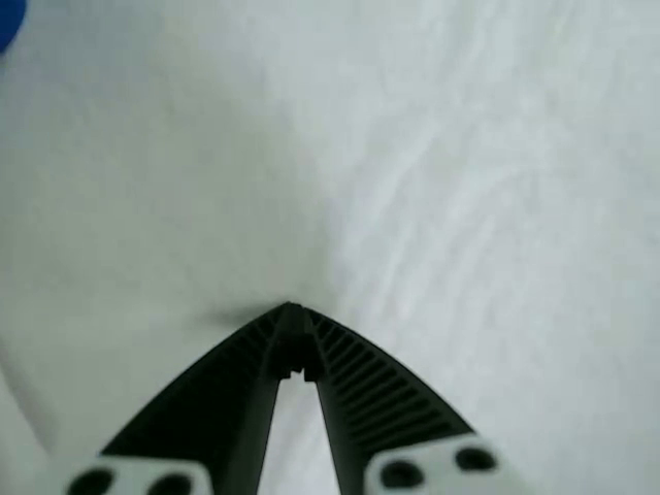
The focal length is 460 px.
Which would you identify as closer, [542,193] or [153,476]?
[153,476]

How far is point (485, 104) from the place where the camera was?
0.113 meters

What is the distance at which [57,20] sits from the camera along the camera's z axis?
0.110 m

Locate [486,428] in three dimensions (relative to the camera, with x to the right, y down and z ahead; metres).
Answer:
(0.044, 0.050, 0.131)

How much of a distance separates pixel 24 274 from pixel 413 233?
0.337ft

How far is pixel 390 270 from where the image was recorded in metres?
0.122

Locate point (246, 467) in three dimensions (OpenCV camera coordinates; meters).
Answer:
(-0.015, 0.039, 0.084)

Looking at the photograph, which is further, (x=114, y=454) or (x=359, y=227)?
(x=359, y=227)

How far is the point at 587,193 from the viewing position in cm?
11.8

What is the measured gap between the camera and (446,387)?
5.08 inches

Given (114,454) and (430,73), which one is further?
(430,73)

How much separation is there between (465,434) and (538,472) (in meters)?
0.069

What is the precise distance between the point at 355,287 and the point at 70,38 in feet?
0.301

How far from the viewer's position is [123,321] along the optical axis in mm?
126

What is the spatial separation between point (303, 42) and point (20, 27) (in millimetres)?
67

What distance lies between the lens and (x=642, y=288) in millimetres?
123

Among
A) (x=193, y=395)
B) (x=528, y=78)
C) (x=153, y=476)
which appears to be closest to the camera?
(x=153, y=476)

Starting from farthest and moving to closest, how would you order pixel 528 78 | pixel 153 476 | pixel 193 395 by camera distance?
pixel 528 78, pixel 193 395, pixel 153 476

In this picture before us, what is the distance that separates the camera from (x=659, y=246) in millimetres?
120

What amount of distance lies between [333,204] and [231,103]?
35 mm

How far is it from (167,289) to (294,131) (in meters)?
0.053

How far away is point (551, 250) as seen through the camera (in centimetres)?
12.1

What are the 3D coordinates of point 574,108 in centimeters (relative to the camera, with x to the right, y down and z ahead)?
(5.9, -3.4, 11.3)
